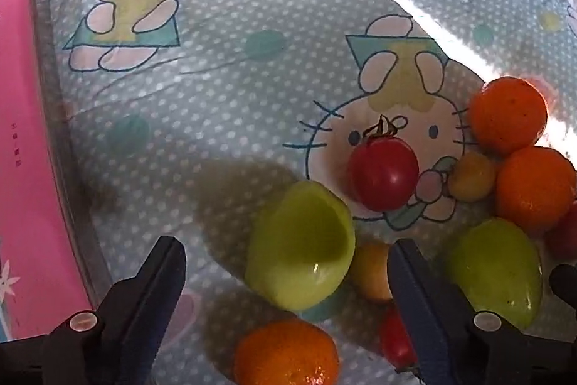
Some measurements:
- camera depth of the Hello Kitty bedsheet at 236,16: 19.8cm.
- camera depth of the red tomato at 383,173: 15.4cm.
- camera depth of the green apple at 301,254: 13.0cm.
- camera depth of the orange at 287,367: 11.7cm.
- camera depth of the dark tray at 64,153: 13.9cm.
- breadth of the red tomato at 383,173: 3.1cm.
